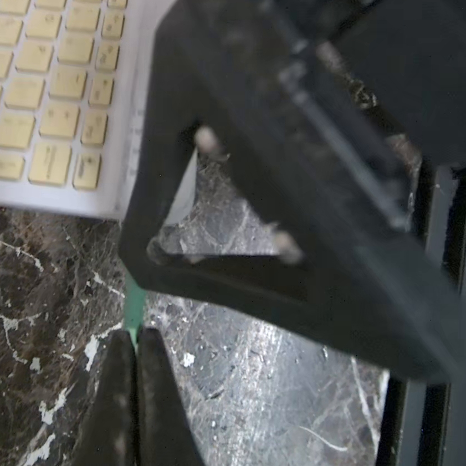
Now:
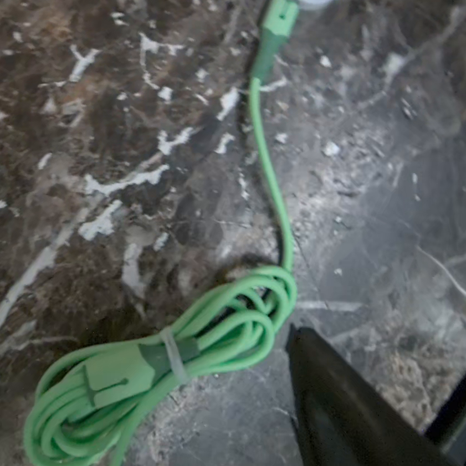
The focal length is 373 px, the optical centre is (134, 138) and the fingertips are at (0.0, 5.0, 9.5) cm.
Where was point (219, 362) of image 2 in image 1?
out of view
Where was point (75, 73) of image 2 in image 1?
out of view
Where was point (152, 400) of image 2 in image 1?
out of view
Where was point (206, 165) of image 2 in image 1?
[88, 420]
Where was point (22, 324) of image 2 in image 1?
out of view
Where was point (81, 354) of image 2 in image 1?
out of view
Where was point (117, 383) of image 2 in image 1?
out of view
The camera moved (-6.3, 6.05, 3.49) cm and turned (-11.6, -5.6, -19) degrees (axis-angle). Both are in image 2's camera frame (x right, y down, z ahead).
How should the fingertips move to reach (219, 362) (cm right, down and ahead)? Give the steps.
Match in image 1: out of view, so can't triangulate
Estimated depth: about 13.1 cm
Right of the camera: about 3.0 cm
Down from the camera: about 7.4 cm
Offset = (right, down, depth) - fingertips = (3.0, 7.4, 13.1) - (0.0, 5.0, 9.5) = (3.0, 2.4, 3.6) cm
Between the fingers? no
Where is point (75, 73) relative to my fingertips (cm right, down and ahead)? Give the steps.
Match in image 1: out of view, so can't triangulate
Estimated depth: about 15.4 cm
Right of the camera: about -2.4 cm
Down from the camera: about -2.5 cm
Offset = (right, down, depth) - fingertips = (-2.4, -2.5, 15.4) - (0.0, 5.0, 9.5) = (-2.4, -7.5, 5.9) cm
Between the fingers? no
